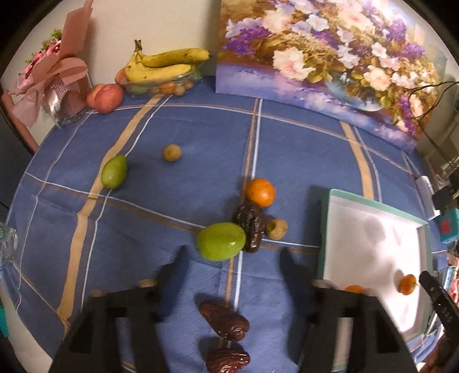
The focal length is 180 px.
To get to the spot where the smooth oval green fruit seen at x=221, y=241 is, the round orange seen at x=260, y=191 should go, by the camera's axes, 43 millimeters left, 48 millimeters down and 36 millimeters back.
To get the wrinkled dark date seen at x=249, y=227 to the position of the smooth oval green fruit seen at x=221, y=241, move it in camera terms 28 millimeters left, 11 millimeters down and 17 millimeters back.
